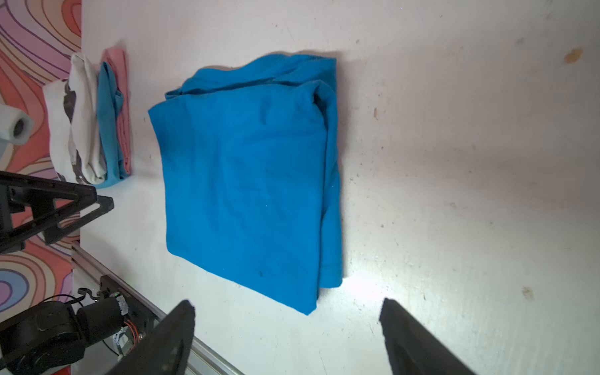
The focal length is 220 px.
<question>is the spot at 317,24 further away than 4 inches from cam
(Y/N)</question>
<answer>Y</answer>
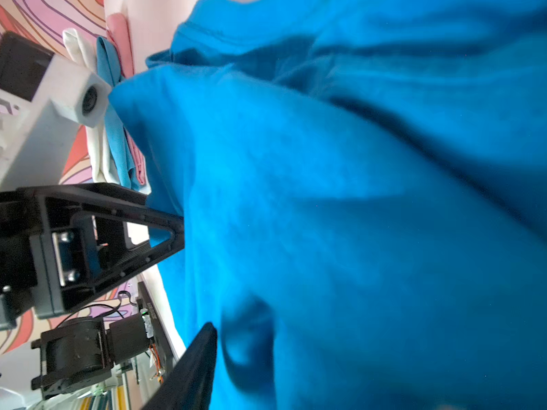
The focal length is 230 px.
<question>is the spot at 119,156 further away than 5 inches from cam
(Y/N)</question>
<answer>Y</answer>
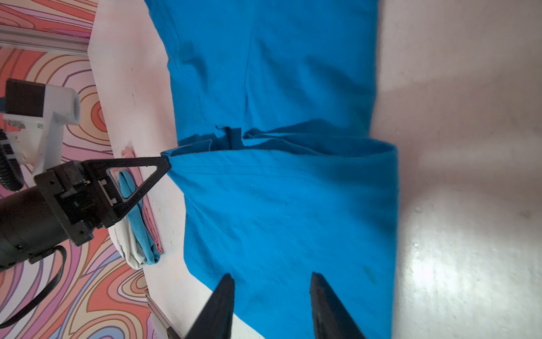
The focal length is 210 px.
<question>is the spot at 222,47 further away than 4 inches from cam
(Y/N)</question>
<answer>Y</answer>
